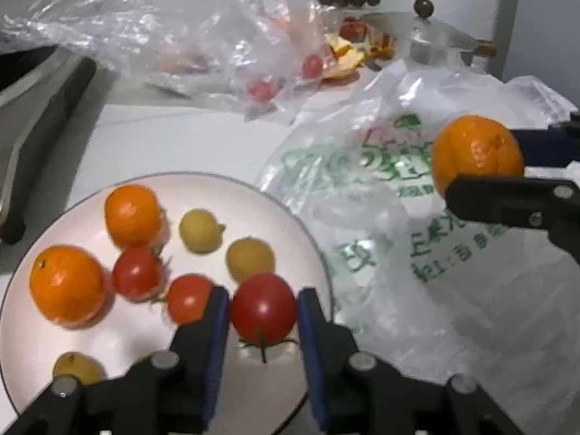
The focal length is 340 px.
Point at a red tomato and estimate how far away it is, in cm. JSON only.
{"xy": [264, 301], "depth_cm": 11.4}
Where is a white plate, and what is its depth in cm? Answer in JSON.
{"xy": [261, 398], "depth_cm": 13.0}
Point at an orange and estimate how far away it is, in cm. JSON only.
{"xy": [474, 143], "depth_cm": 11.0}
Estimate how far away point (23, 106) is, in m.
0.21
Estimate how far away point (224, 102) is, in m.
0.33
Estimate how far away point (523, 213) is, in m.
0.09
